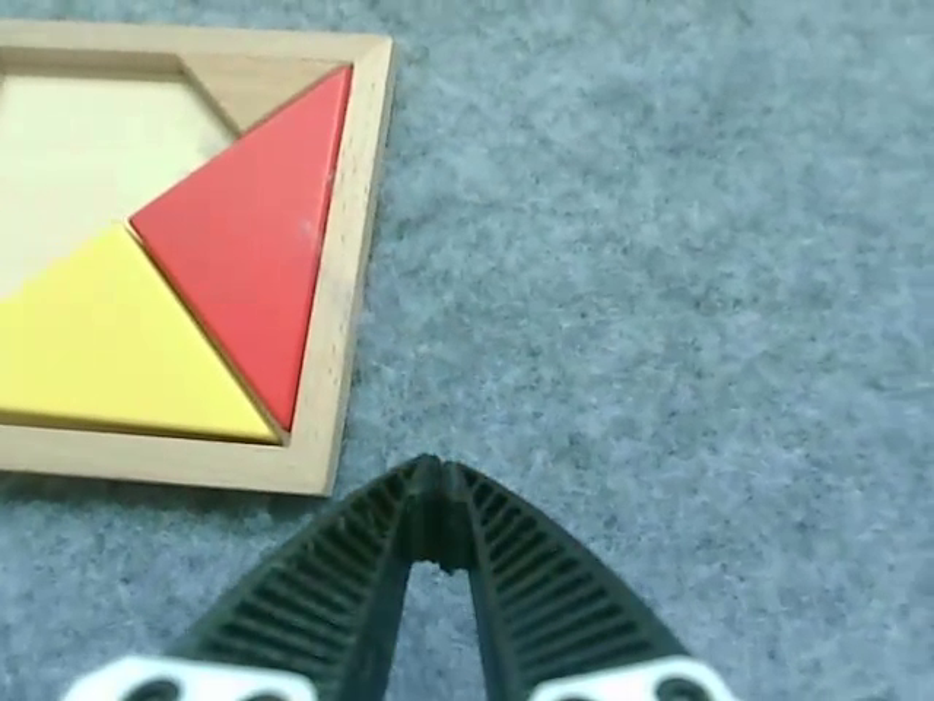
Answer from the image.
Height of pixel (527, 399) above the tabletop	0 inches
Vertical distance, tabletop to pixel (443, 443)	0 inches
